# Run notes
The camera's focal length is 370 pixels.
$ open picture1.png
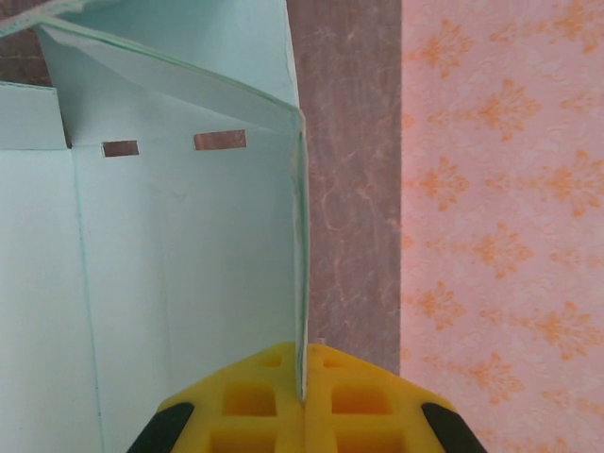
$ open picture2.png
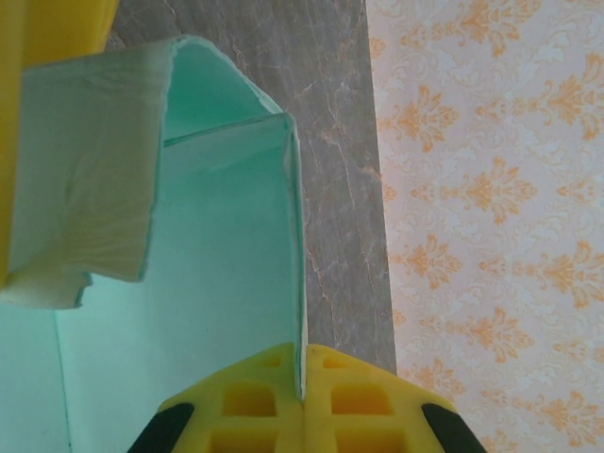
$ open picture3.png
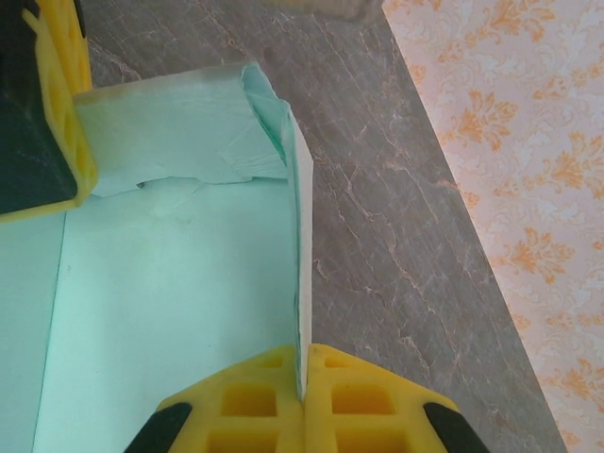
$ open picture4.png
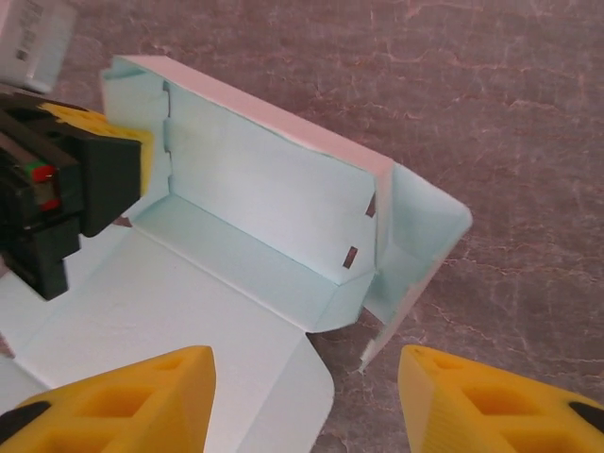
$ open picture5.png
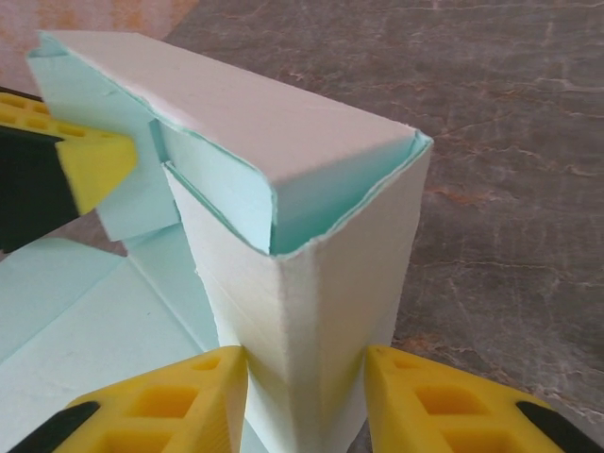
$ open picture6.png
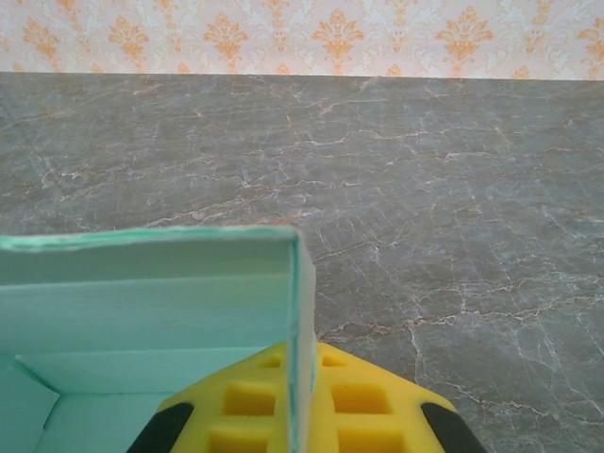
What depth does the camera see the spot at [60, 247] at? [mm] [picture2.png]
66
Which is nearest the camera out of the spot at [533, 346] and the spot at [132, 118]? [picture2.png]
spot at [132, 118]
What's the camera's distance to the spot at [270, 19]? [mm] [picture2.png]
225
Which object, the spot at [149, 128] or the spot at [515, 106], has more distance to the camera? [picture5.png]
spot at [515, 106]
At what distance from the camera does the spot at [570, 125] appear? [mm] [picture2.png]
281
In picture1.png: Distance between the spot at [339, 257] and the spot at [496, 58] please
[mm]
251
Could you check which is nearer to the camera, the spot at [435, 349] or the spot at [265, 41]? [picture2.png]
spot at [265, 41]
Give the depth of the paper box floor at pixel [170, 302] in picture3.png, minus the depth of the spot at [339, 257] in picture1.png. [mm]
-196
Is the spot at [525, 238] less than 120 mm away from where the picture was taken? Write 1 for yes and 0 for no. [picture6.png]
0
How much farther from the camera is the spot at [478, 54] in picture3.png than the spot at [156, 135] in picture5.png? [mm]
154
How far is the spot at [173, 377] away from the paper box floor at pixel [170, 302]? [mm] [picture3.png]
25
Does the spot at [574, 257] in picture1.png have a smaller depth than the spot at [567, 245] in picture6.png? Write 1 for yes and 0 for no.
0
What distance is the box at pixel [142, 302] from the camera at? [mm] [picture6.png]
98
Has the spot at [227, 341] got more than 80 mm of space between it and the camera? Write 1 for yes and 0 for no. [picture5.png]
1
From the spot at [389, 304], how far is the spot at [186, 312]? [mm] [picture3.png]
173
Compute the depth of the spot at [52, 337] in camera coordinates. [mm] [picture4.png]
218
